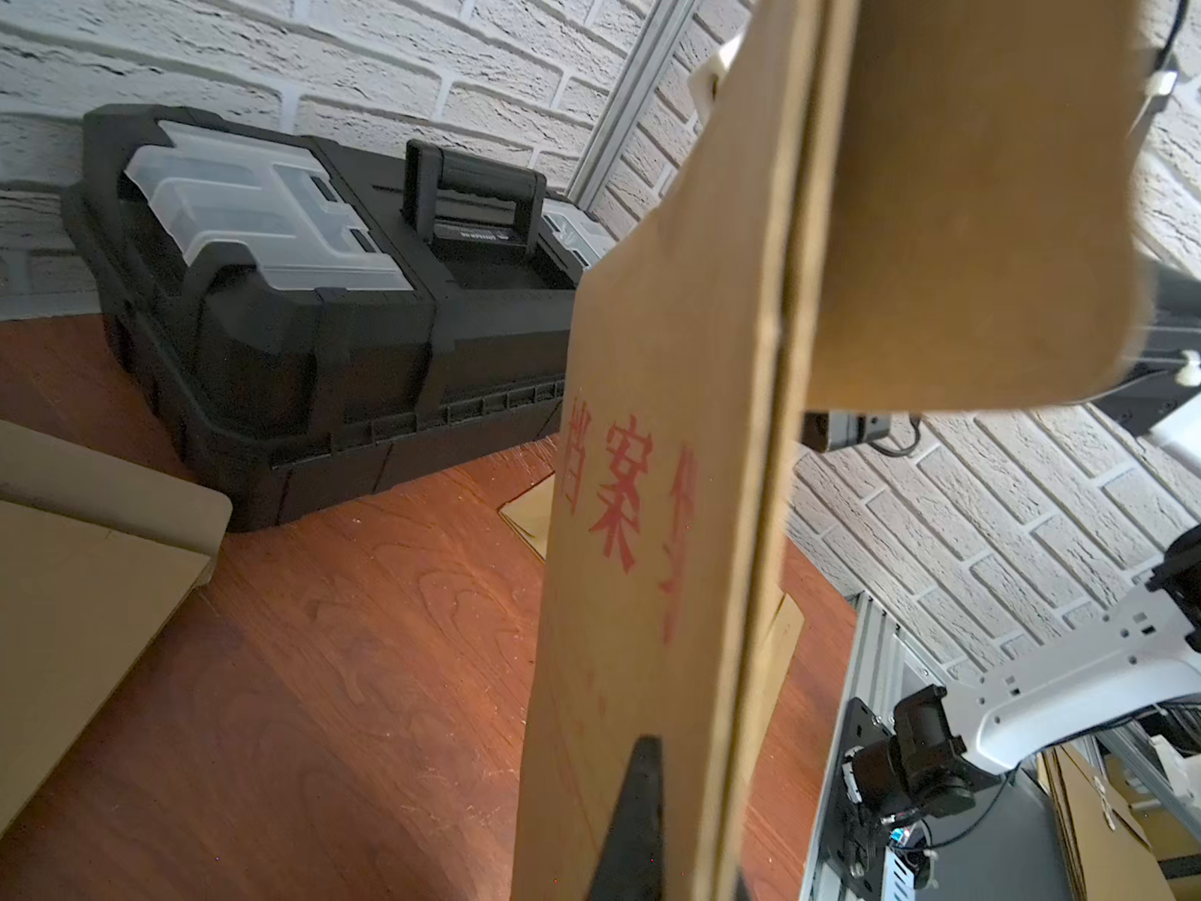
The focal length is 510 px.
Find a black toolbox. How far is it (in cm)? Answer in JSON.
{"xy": [338, 295], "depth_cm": 28.4}
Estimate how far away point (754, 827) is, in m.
0.451
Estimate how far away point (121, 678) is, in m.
0.255
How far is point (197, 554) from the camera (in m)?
0.307
